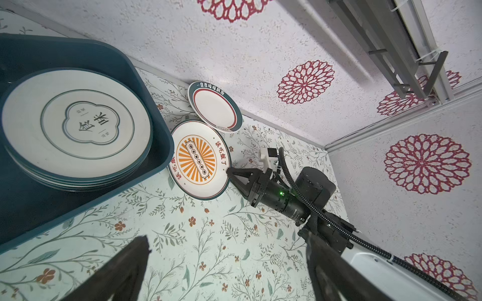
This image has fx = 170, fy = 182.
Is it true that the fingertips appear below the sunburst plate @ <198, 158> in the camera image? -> Yes.
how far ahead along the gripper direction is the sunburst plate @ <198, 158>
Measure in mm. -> 290 mm more.
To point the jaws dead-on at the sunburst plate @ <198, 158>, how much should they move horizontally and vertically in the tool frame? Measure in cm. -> The gripper should go 6.3 cm to the left and 11.3 cm down.
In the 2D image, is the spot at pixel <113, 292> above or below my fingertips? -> In the 2D image, the spot at pixel <113, 292> is below the fingertips.
